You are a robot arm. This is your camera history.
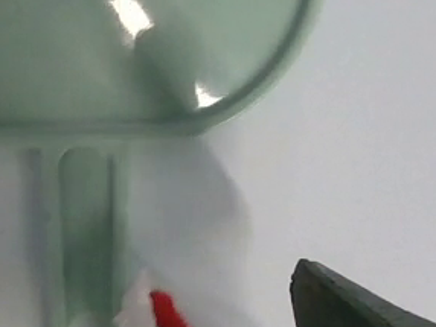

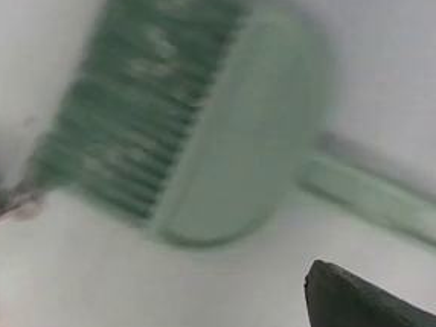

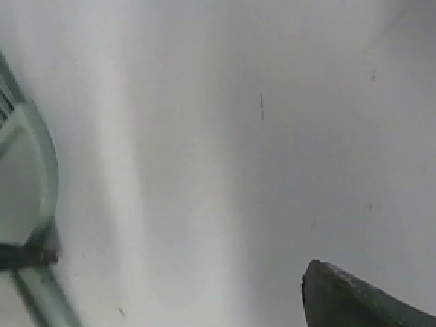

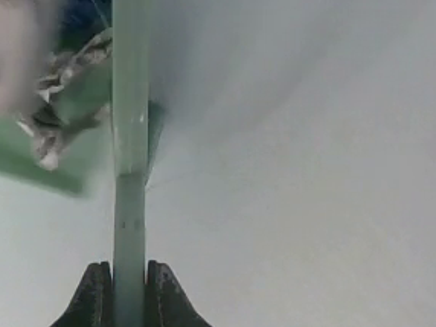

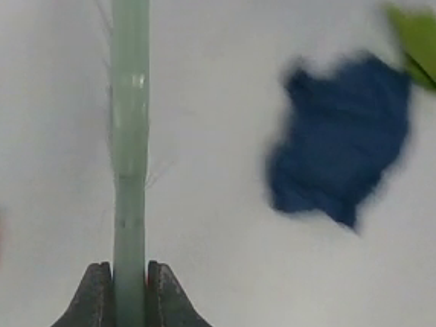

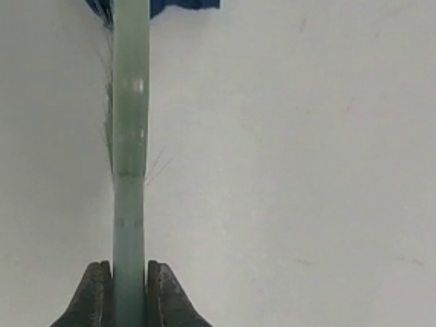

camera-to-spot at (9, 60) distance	309 mm
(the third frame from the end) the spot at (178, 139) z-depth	286 mm
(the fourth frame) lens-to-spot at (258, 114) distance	282 mm
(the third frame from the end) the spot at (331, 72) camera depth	277 mm
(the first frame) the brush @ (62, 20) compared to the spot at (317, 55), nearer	the brush @ (62, 20)
